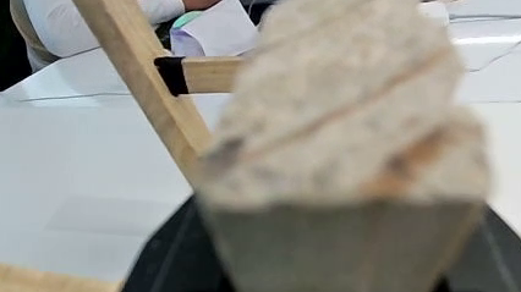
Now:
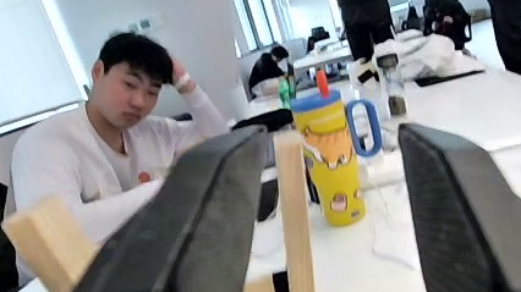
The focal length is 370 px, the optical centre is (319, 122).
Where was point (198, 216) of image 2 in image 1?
on the gripper
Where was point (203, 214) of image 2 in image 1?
on the gripper
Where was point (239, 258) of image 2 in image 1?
on the gripper
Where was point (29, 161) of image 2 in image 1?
out of view
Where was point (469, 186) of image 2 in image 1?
on the gripper
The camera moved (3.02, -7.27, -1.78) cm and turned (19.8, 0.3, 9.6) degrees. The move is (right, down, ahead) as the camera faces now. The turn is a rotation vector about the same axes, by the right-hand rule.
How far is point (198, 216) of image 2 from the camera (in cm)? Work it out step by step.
Same point in image 1: it moves with the camera, so can't triangulate
Depth ≈ 5.9 cm
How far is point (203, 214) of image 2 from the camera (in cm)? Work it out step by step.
Same point in image 1: it moves with the camera, so can't triangulate
Depth ≈ 6.0 cm
